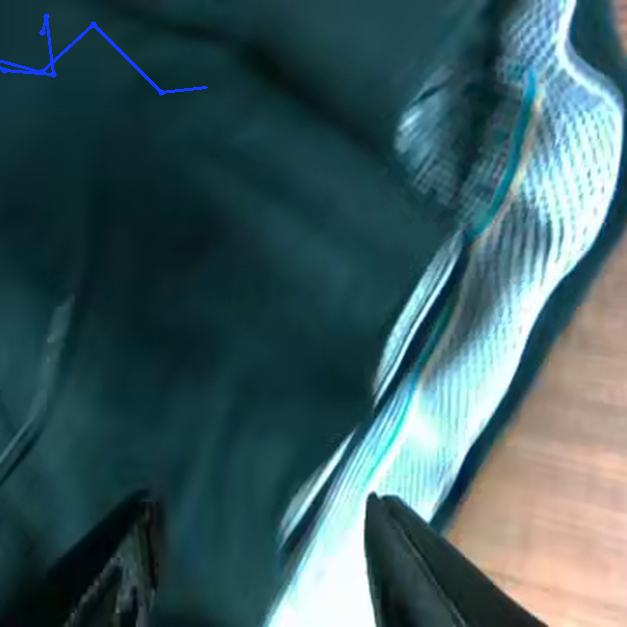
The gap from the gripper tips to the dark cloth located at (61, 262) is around 13.7cm.
